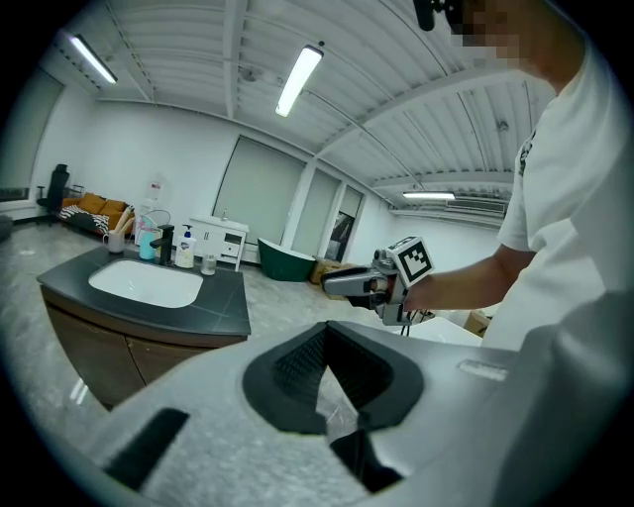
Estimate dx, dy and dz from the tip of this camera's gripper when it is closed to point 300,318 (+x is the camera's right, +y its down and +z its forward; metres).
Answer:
(-0.262, 0.817, 1.737)

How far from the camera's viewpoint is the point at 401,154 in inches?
89.60

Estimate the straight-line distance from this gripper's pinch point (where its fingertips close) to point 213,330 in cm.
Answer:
41.8

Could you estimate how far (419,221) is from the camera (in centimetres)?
408.5

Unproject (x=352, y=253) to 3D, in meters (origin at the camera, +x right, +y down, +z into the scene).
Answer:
(0.932, 0.034, 4.297)

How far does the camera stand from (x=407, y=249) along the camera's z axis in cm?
22.1

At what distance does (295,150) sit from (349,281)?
3661 mm

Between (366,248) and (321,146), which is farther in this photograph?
(366,248)

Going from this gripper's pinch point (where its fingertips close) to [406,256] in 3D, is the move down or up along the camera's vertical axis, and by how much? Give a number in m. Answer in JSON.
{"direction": "up", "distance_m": 0.045}

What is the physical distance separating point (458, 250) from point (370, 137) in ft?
11.297

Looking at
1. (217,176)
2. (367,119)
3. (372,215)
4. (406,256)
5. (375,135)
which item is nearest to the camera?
(406,256)

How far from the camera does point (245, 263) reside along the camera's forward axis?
304.7cm

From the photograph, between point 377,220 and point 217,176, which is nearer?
point 217,176

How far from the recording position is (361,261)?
453.2 cm

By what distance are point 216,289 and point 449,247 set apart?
469.6 centimetres

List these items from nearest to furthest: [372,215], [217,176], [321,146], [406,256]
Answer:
[406,256]
[217,176]
[321,146]
[372,215]

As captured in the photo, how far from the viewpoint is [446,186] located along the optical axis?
99.76 inches

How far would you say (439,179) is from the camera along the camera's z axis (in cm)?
222.1

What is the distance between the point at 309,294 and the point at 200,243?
209.4cm

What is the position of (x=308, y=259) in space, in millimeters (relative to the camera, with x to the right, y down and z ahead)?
(-234, 164, 3001)

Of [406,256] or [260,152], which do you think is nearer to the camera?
[406,256]

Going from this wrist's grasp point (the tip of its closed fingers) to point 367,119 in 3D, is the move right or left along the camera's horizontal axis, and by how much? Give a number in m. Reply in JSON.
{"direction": "right", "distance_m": 0.642}

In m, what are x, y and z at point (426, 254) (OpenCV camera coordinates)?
(0.178, 0.005, 0.220)

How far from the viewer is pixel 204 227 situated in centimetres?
208.8

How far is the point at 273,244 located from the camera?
10.200 feet

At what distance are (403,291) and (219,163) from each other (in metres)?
3.507

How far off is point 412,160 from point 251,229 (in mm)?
3537
